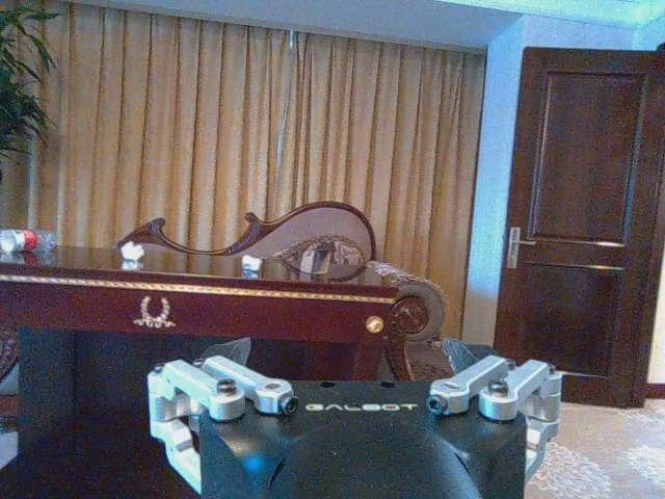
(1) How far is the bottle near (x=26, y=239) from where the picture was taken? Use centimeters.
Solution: about 109.5 cm
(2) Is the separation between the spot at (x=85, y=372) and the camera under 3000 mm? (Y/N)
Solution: Y
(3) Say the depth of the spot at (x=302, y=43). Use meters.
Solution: about 3.025 m
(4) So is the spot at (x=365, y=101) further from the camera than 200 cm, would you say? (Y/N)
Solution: Y
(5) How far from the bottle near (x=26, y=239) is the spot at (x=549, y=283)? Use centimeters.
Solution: about 241.9 cm
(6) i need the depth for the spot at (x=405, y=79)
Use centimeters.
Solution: about 313.9 cm
